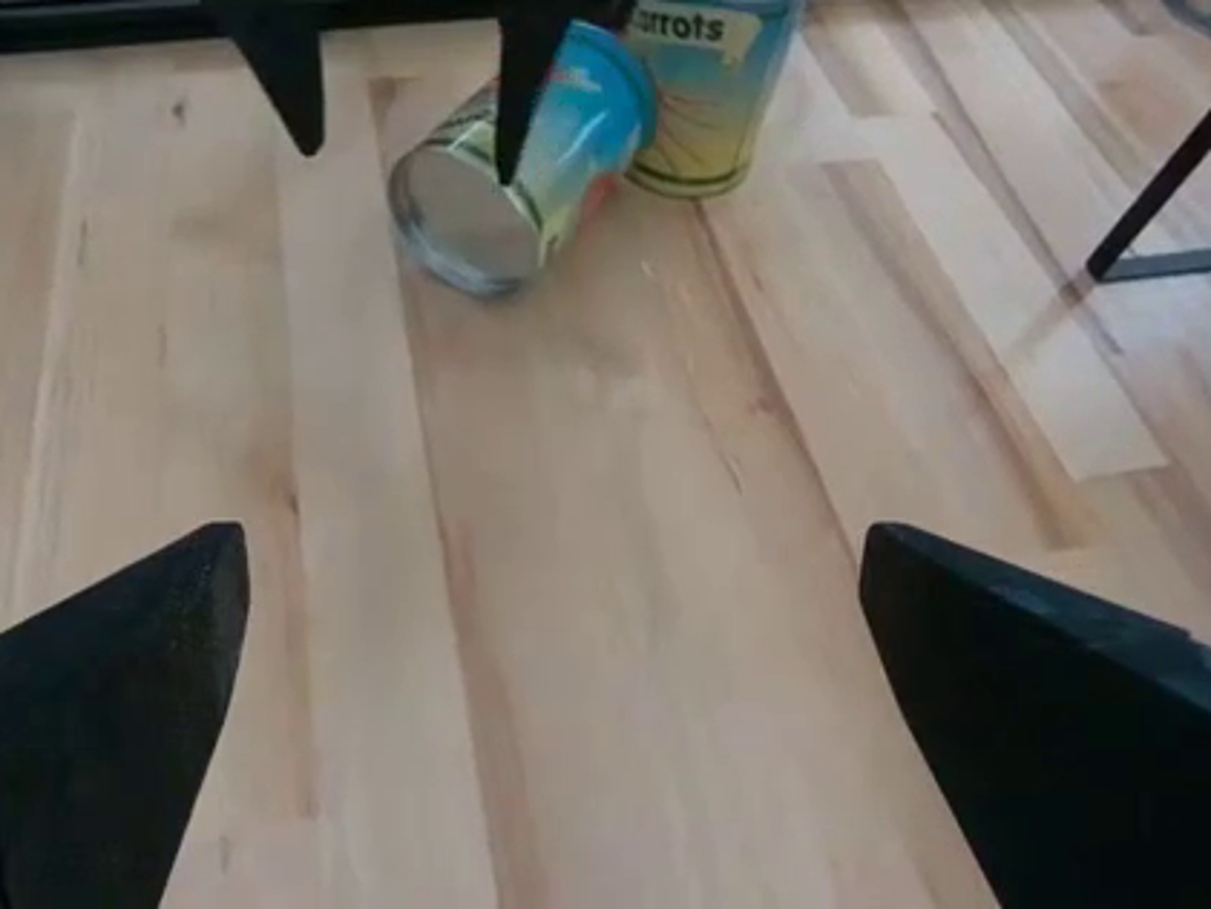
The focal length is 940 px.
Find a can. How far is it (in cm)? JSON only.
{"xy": [714, 21], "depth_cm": 34.7}
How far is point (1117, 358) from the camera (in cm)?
37.4
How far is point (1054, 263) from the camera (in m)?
0.402
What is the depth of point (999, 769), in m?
0.085
